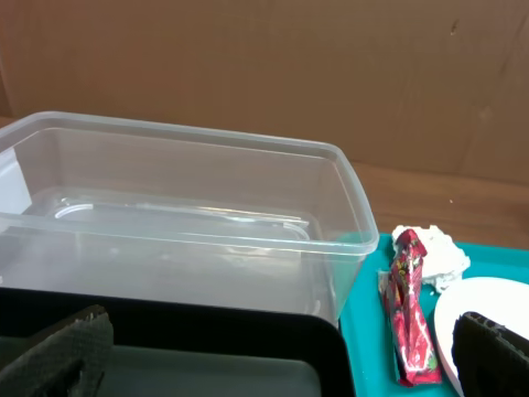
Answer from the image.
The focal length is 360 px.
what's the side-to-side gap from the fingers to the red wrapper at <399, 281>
0.103 meters to the right

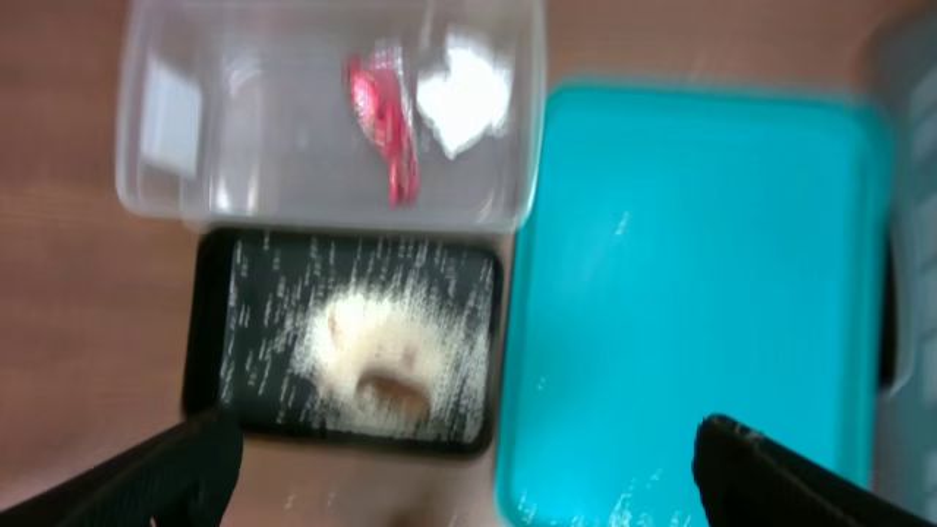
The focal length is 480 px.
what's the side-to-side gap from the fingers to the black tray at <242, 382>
0.211 meters to the left

